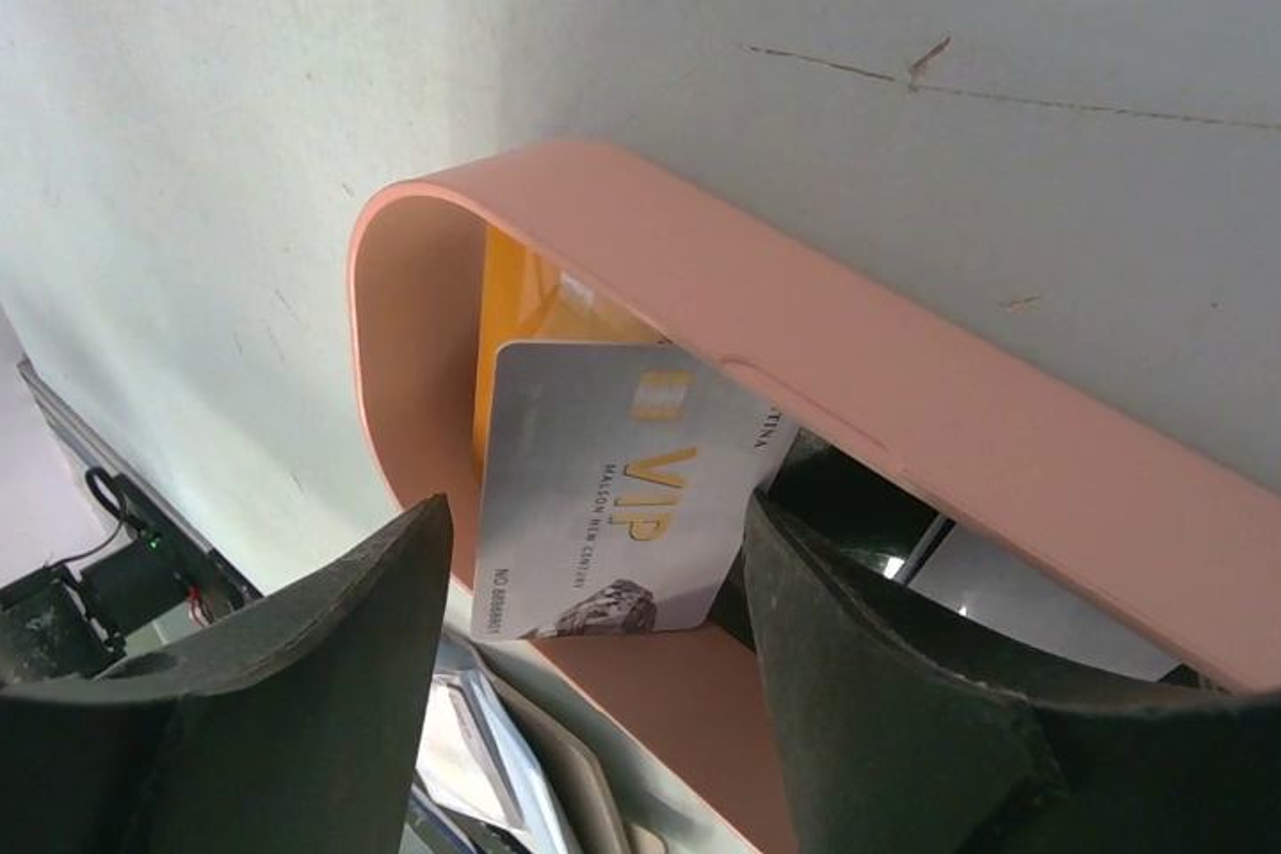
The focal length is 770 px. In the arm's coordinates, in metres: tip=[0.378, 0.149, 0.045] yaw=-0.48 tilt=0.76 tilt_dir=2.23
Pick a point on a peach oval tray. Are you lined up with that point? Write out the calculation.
Peach oval tray: at (1176, 543)
Where the gripper would land if lowered straight down: (596, 514)
Gap right in the picture ≈ 0.083 m
Gap up in the picture ≈ 0.040 m (as if seen from straight overhead; perspective puts the point's pixel below the landing spot)
Picture right, in the arm's axes = (cos(yaw), sin(yaw)) = (cos(-0.48), sin(-0.48)) = (0.887, -0.462)
Picture up, in the arm's axes = (-sin(yaw), cos(yaw)) = (0.462, 0.887)
Move = gap right · picture right + gap up · picture up = 0.083 · (0.887, -0.462) + 0.040 · (0.462, 0.887) = (0.092, -0.003) m
New position = tip + move = (0.378, 0.149) + (0.092, -0.003) = (0.470, 0.146) m
Length of the move = √(0.092² + (-0.003)²) = 0.092 m
Lined up (within 0.02 m)? 0.092 ≥ 0.02, so no
